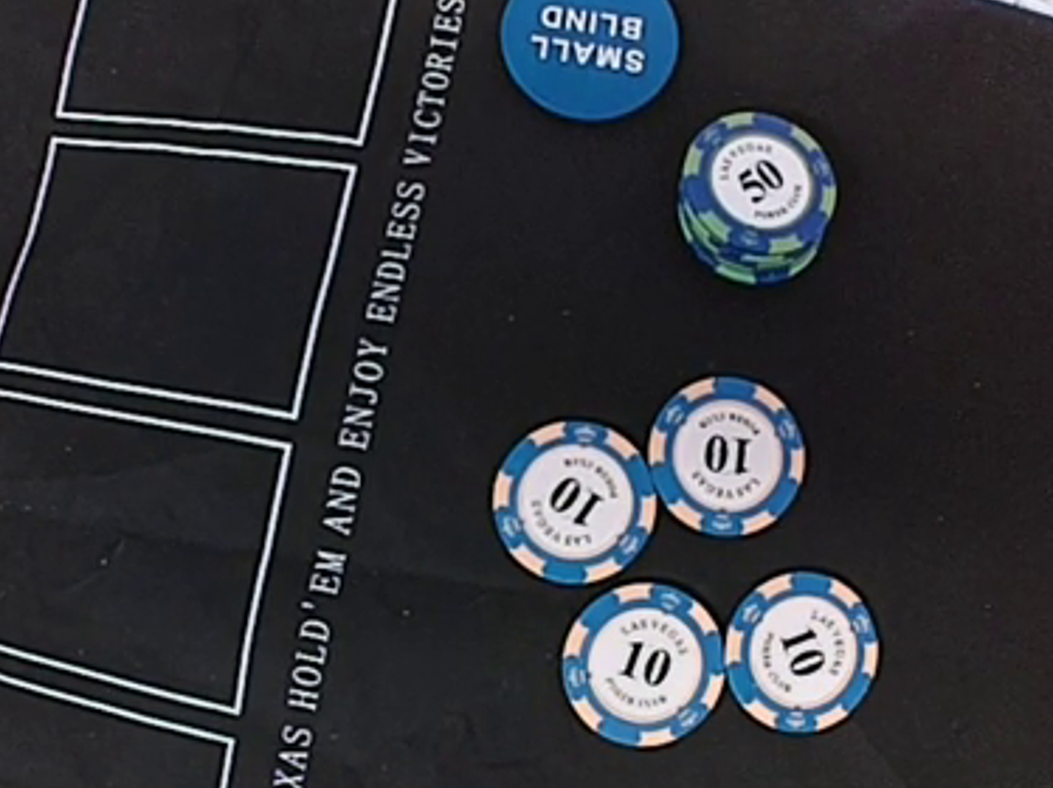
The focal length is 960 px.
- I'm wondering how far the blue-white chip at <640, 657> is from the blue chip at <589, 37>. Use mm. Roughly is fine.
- 164 mm
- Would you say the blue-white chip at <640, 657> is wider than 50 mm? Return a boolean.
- false
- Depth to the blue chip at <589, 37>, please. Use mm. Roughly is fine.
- 240 mm
